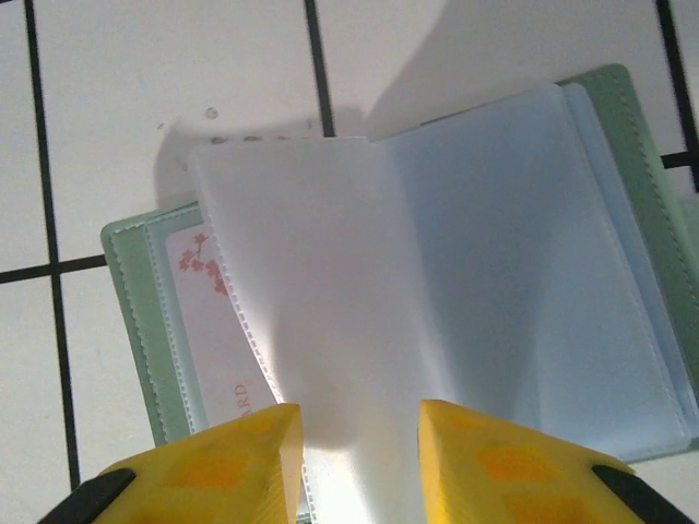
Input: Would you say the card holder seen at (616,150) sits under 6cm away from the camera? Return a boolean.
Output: False
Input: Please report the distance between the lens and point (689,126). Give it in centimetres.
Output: About 11.8cm
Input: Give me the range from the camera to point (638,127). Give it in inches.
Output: About 4.7in
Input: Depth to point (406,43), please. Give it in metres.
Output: About 0.131m
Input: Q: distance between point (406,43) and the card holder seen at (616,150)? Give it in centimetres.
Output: About 6.8cm
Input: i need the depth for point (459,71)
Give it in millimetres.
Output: About 128mm
